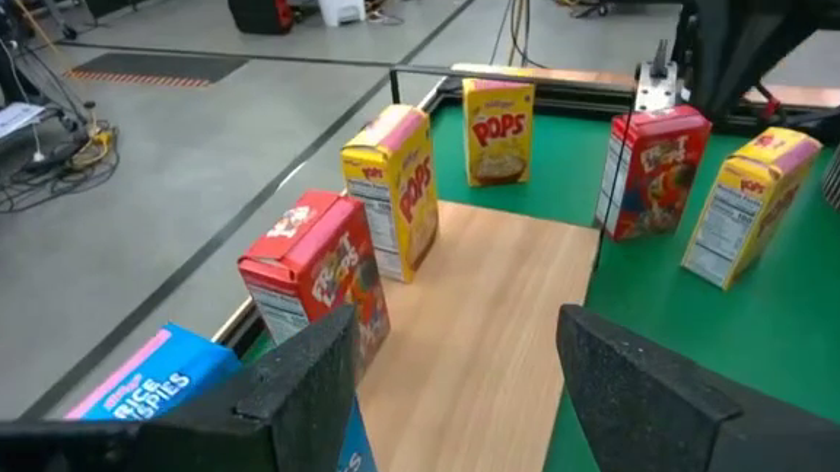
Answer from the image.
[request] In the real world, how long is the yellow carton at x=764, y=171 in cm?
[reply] 13.6
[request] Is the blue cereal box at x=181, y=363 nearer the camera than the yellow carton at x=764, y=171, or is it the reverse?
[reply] blue cereal box
